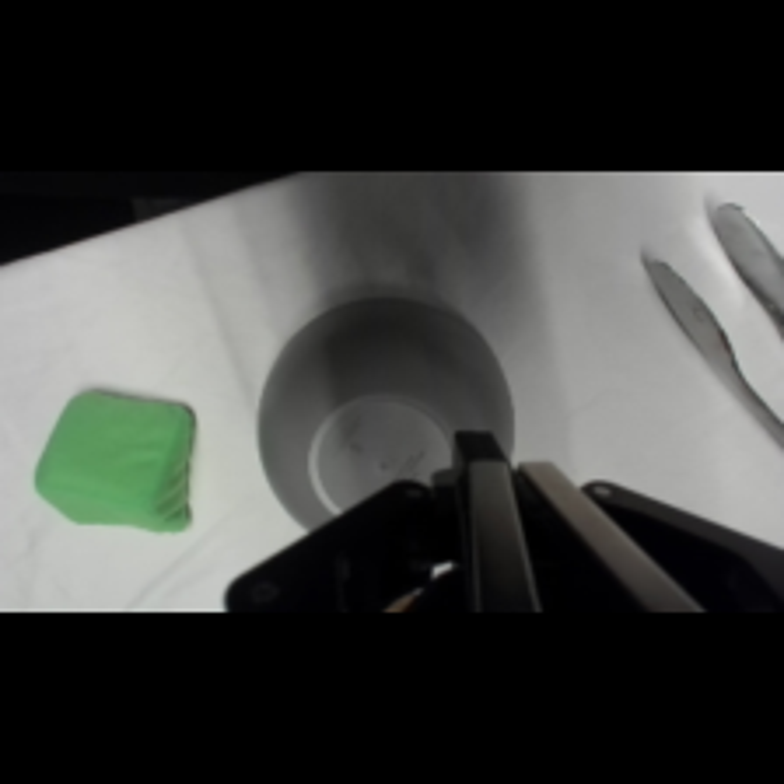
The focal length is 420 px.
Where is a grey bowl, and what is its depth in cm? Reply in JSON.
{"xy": [376, 407], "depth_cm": 22.4}
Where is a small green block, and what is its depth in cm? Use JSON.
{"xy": [117, 460], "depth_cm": 26.4}
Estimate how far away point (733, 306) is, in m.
0.274
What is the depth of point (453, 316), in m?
0.276
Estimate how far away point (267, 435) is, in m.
0.250
